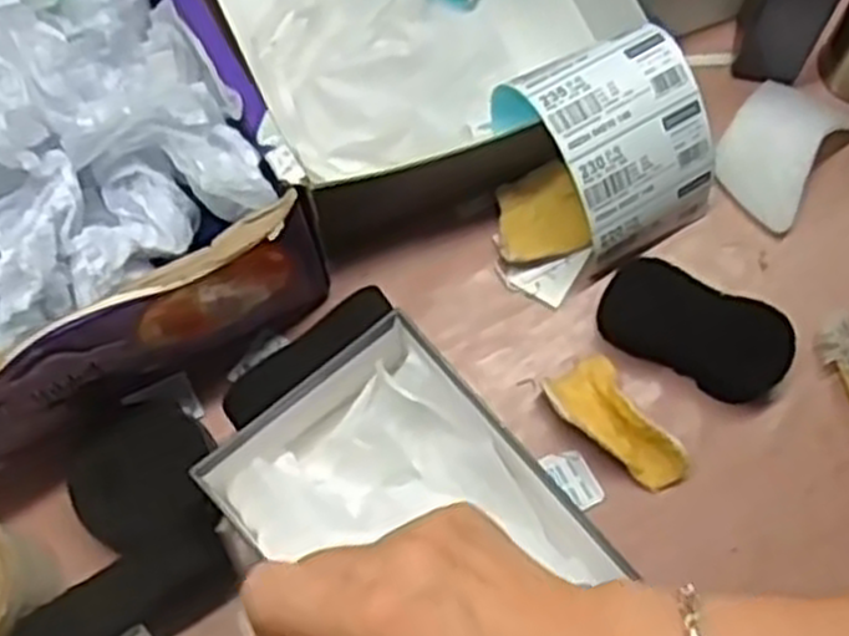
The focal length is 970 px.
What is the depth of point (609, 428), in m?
0.624
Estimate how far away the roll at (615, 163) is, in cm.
65.1
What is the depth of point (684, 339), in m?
0.641
